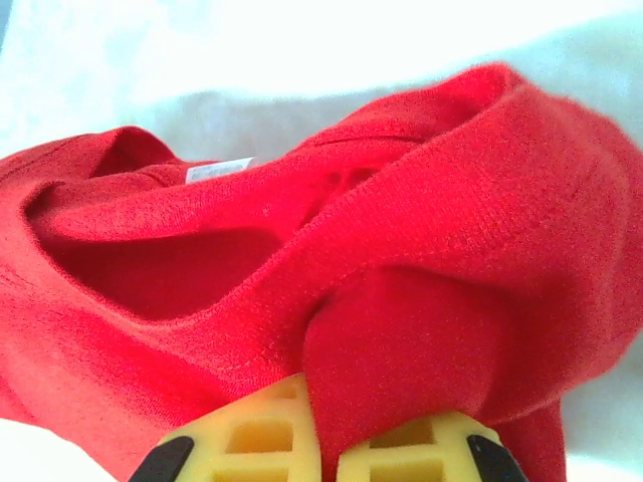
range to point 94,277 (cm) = 11
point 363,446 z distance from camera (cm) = 6
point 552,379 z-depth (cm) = 8
